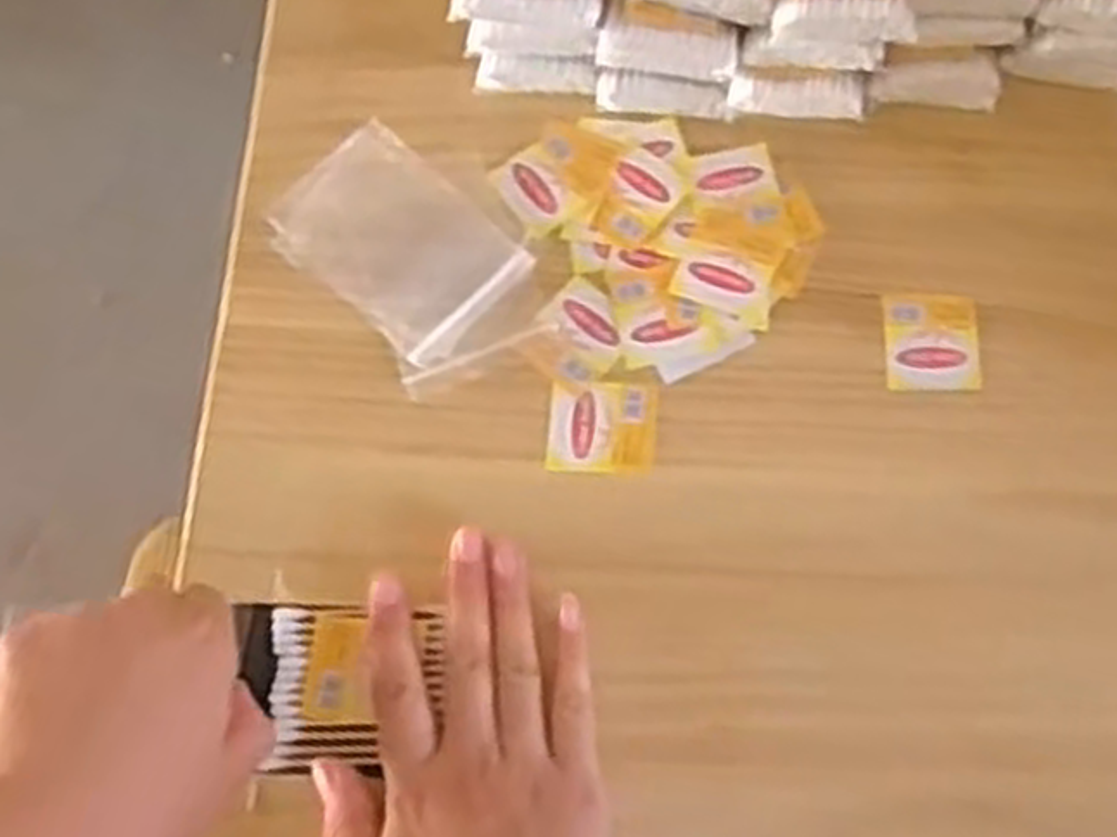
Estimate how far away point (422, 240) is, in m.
0.579
